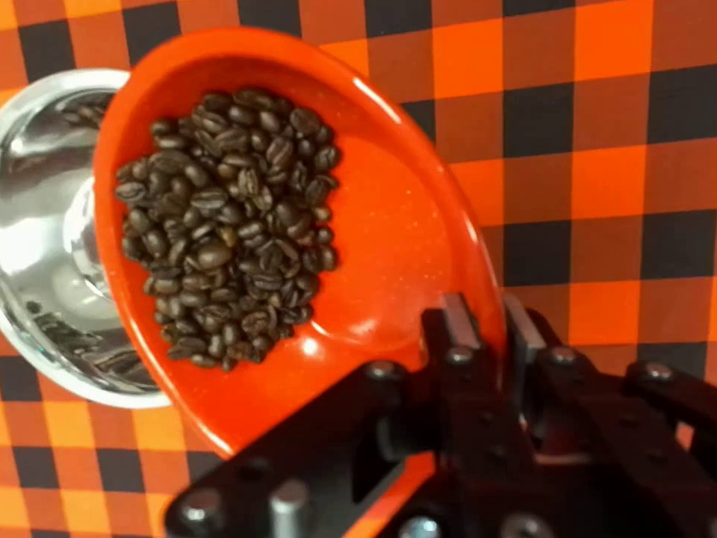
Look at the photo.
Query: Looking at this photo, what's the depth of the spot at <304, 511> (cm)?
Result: 8.5 cm.
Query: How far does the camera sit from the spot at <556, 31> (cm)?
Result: 31.5 cm.
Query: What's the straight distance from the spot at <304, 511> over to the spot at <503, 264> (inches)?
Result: 11.3 in.
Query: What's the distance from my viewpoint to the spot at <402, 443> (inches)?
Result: 4.8 in.
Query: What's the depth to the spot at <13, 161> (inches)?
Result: 13.4 in.
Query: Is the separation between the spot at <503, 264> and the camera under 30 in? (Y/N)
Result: Y.
